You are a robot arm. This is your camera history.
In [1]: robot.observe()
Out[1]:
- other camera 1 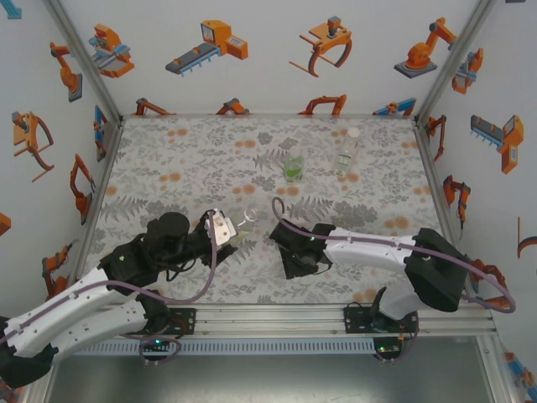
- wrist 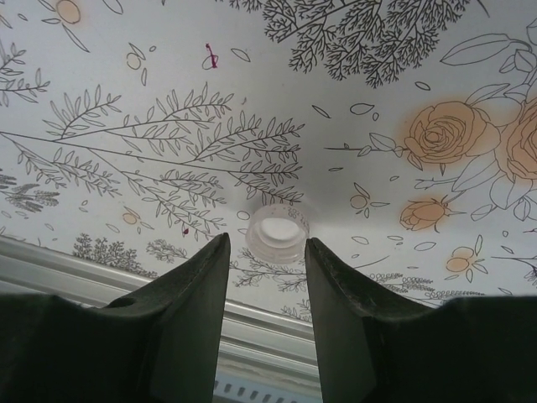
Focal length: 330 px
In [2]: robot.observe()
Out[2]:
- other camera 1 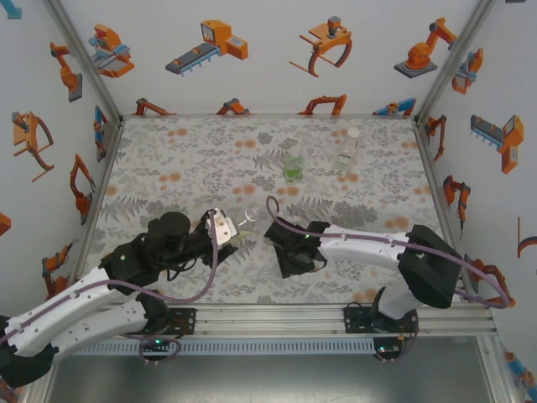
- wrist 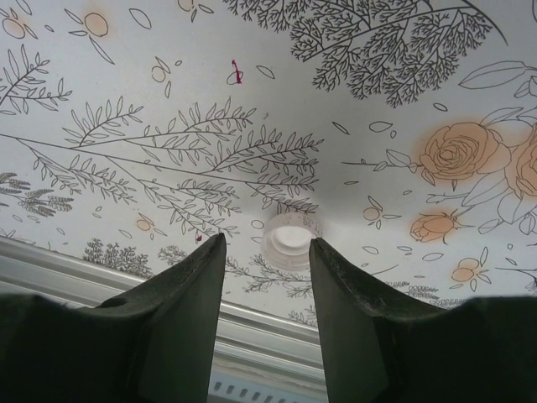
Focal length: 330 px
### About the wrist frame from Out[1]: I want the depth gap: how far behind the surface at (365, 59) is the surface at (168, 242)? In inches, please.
2.6 inches

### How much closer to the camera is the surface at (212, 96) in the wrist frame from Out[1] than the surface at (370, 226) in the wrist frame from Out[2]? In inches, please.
1.2 inches

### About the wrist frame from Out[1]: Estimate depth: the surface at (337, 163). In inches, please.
5.5 inches

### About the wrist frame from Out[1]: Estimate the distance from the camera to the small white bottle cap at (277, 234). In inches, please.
6.5 inches

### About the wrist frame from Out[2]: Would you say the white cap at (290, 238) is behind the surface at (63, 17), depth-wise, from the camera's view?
yes

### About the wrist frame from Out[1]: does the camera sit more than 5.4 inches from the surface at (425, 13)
no

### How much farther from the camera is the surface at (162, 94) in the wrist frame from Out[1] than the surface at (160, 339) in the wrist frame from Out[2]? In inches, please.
2.8 inches

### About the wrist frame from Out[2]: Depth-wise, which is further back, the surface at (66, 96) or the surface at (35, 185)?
the surface at (35, 185)

